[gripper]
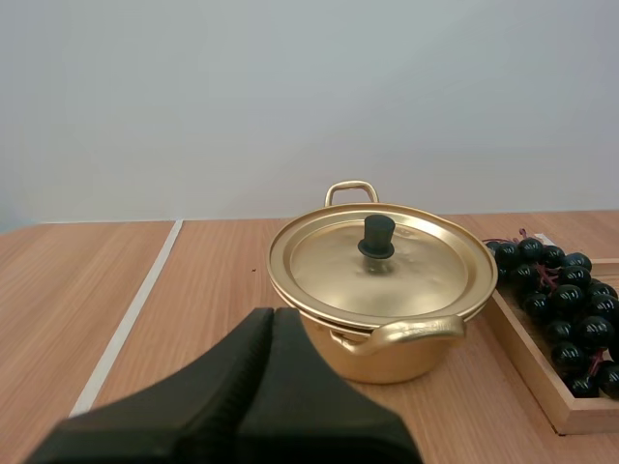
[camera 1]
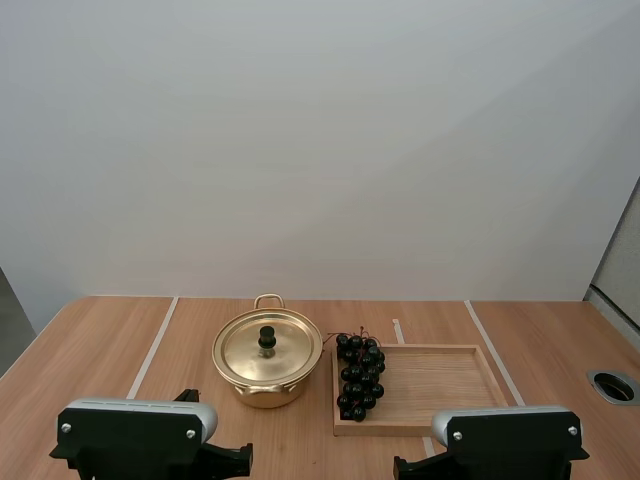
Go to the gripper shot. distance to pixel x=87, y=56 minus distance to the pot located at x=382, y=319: 0.166 metres
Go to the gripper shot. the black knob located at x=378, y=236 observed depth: 0.271 metres
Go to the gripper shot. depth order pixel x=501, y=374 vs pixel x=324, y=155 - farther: pixel x=324, y=155
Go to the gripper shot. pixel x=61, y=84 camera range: 0.397 metres
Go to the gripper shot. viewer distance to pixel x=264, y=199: 0.479 metres
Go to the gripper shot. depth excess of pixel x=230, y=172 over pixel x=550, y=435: 0.222 metres
